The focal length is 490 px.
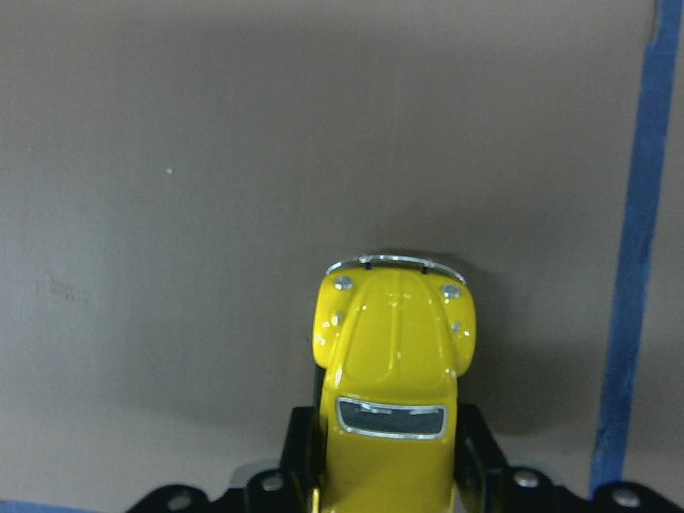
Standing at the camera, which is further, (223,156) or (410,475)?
(223,156)

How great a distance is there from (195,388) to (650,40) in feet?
0.605

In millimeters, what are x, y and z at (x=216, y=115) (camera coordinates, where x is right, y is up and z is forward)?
(-43, 46, 162)

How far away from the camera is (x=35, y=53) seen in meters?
0.164

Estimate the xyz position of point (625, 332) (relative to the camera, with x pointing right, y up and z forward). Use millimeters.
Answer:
(90, -25, 158)

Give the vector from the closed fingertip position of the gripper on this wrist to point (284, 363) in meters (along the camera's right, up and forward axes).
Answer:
(-0.033, 0.022, 0.005)

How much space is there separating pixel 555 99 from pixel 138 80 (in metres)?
0.134

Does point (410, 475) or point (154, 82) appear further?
point (154, 82)

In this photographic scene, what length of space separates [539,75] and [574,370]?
95mm

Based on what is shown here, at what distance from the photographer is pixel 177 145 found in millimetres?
163

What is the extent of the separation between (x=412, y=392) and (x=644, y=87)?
0.390 ft

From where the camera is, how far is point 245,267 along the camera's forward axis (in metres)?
0.164

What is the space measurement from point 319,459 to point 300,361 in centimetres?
4.0

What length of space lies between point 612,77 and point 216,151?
128 mm

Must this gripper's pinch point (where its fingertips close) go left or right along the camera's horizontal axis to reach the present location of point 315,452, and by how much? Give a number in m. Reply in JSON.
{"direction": "left", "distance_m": 0.020}

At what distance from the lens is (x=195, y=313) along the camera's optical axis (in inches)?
6.56

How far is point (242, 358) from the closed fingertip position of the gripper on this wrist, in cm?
5.3

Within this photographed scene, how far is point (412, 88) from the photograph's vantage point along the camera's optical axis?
0.157 meters

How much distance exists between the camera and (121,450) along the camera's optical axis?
6.75 inches

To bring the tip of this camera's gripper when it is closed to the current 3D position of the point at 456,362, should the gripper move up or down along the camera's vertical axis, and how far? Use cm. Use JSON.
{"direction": "up", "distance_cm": 2.9}

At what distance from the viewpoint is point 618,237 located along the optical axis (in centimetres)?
15.7

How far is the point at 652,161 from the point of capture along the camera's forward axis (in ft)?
0.507

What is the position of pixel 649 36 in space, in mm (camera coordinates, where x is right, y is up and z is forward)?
(94, 68, 152)

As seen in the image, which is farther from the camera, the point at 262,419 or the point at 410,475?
the point at 262,419

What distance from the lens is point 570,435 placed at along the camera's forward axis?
0.162 m
